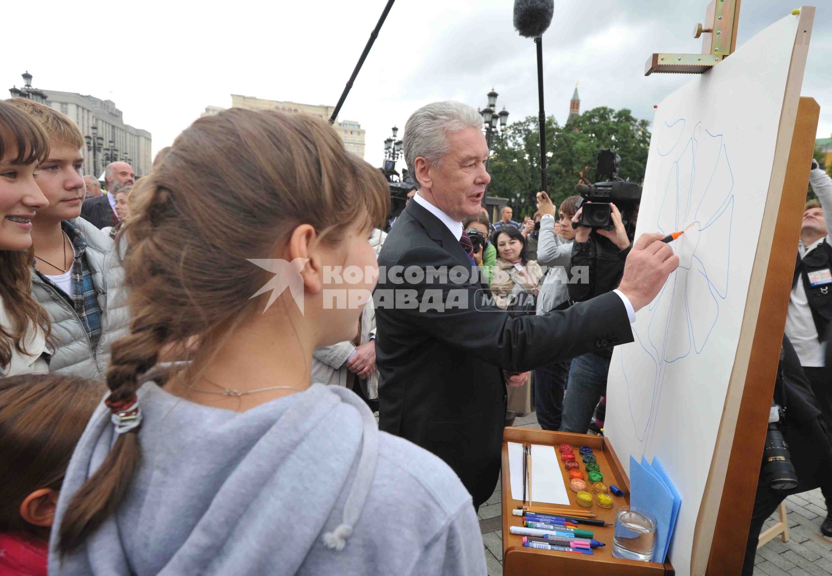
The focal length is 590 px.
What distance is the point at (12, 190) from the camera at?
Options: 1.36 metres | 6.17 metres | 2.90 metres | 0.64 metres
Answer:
1.36 metres
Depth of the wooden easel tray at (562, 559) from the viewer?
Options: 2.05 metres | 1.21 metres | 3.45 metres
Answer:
1.21 metres
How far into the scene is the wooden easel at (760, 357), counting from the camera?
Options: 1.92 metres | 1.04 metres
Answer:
1.04 metres
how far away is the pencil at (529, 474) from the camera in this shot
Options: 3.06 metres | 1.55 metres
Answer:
1.55 metres
